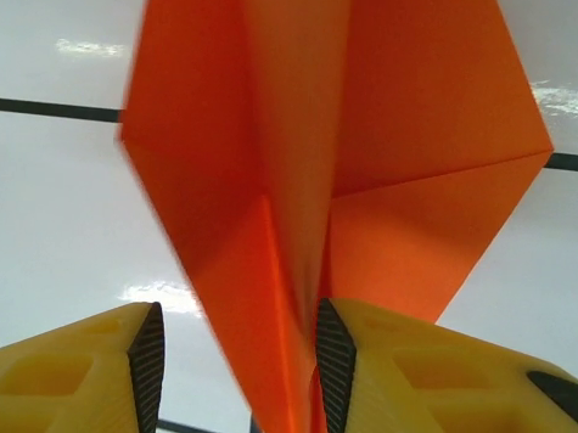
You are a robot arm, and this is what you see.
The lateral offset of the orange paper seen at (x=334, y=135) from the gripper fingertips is 2.3cm to the right.
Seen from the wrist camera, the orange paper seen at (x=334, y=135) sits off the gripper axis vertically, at 2.3cm up.
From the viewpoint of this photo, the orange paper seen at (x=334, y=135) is 11.7cm away.
